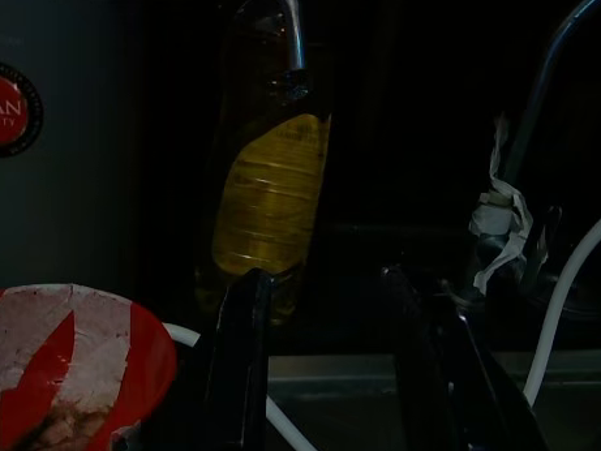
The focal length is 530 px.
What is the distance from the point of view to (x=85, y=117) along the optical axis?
0.282 metres

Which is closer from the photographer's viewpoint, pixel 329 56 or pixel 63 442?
pixel 63 442

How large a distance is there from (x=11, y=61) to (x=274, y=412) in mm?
272

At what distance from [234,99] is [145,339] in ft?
0.568

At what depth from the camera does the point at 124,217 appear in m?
0.338

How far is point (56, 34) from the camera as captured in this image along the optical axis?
254 millimetres

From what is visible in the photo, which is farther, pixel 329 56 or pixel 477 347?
pixel 329 56

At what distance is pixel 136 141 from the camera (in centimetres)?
32.6

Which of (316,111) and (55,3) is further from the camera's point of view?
(316,111)

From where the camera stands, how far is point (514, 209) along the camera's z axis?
0.449 meters

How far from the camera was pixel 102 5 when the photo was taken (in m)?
0.261

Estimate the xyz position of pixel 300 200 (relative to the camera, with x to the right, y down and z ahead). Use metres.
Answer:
(0.000, -0.019, 0.398)

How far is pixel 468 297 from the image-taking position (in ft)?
1.585

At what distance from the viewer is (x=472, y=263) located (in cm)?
45.8

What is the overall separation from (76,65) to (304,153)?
0.170m

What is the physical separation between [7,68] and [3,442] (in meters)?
0.191

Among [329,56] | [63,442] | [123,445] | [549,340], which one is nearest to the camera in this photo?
[123,445]

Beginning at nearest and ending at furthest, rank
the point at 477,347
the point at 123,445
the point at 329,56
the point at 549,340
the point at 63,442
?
1. the point at 477,347
2. the point at 123,445
3. the point at 63,442
4. the point at 329,56
5. the point at 549,340

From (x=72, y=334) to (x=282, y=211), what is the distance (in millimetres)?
169

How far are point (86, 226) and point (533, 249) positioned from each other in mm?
333

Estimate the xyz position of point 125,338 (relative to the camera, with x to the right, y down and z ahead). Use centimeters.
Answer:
(-9.9, 6.4, 30.0)

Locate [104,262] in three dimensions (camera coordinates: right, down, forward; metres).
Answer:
(-0.125, 0.024, 0.336)

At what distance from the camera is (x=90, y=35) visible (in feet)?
0.866
